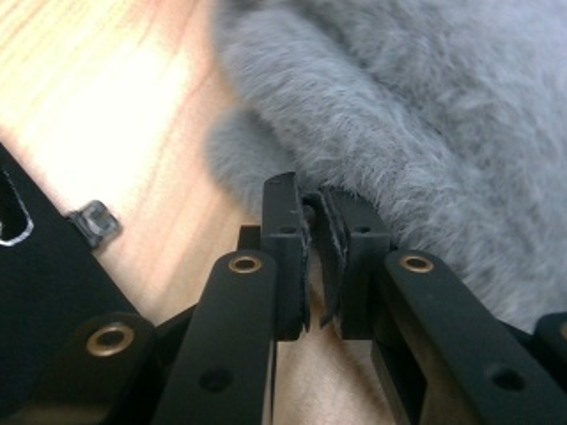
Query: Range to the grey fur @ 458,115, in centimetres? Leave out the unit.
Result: 9.9
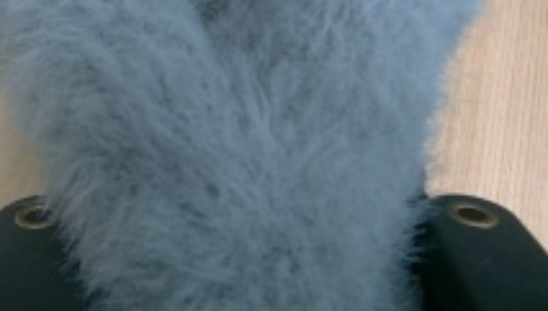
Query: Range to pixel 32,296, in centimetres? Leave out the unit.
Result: 6.1
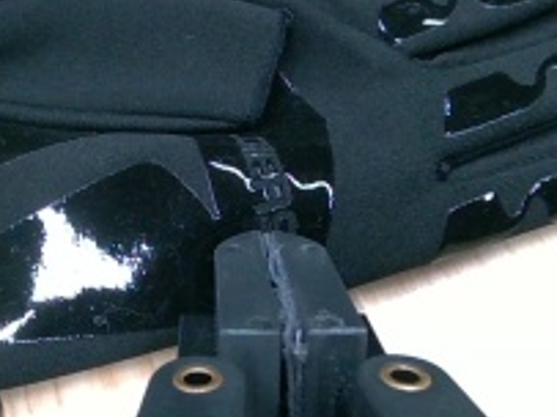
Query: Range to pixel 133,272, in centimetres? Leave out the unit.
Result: 10.9
